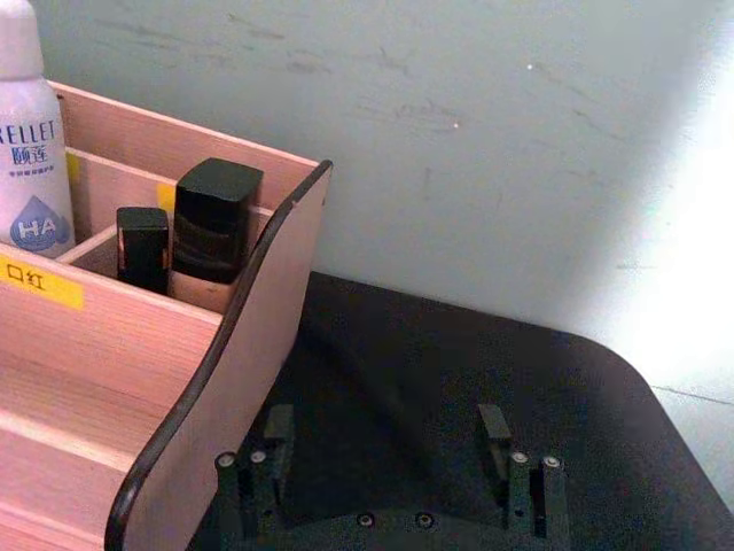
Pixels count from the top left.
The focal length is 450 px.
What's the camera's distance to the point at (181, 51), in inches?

12.9

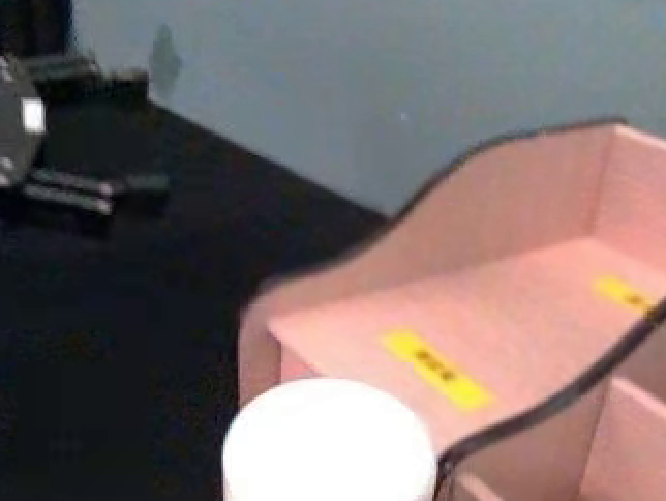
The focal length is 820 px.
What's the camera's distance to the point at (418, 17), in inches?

21.6

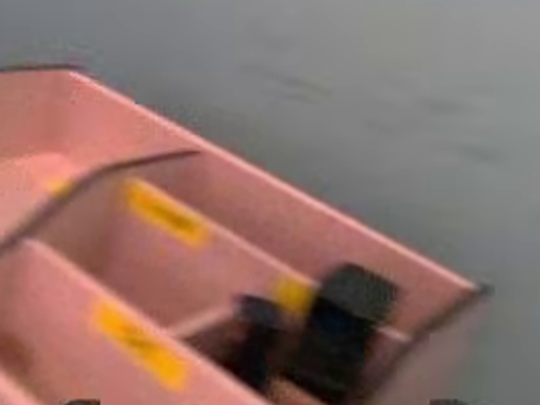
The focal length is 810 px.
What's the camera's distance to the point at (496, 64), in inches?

17.1

